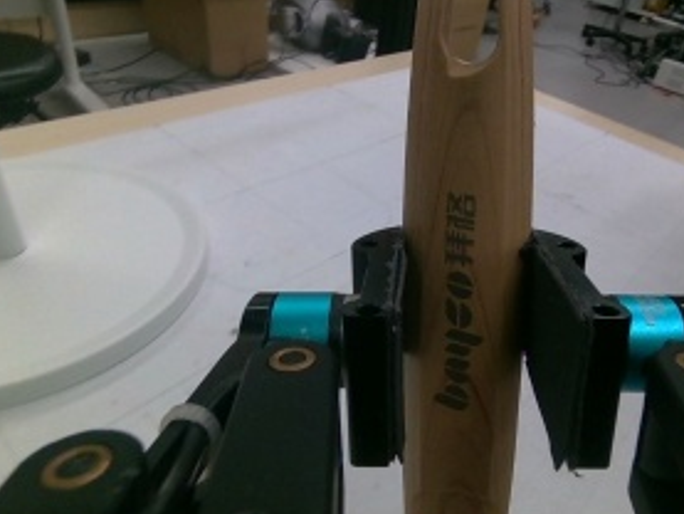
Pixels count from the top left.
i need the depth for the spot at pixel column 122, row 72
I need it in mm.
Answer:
2245
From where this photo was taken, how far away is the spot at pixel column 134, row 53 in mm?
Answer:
2443
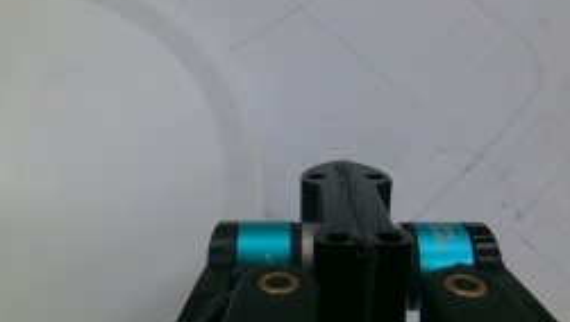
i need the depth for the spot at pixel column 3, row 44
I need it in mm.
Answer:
189
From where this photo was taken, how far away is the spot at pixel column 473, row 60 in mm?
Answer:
216
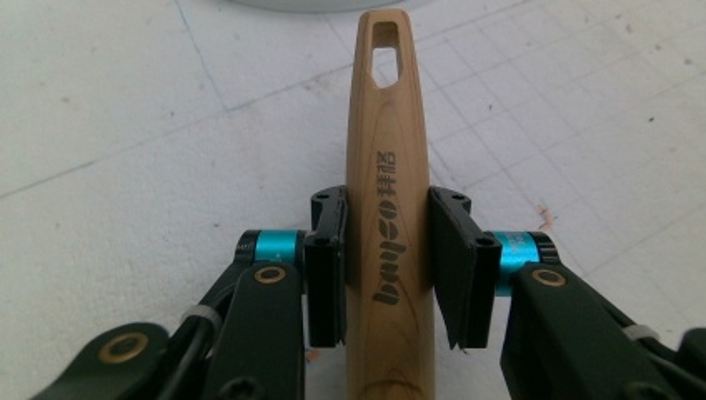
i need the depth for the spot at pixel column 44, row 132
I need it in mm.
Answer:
153
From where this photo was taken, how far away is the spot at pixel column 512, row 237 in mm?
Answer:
83
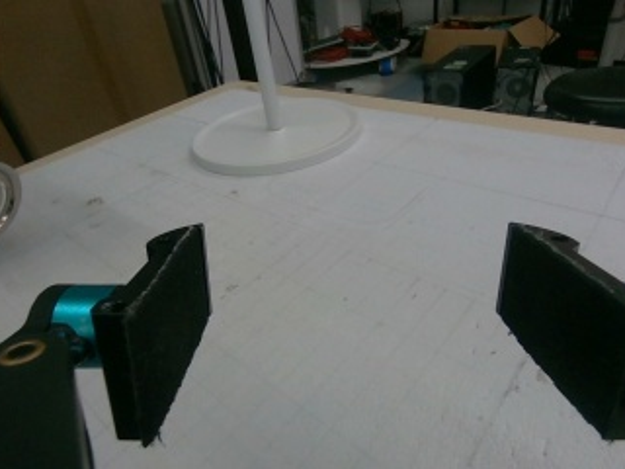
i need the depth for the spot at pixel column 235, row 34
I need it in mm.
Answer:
1431
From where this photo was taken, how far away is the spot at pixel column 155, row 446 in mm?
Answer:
214
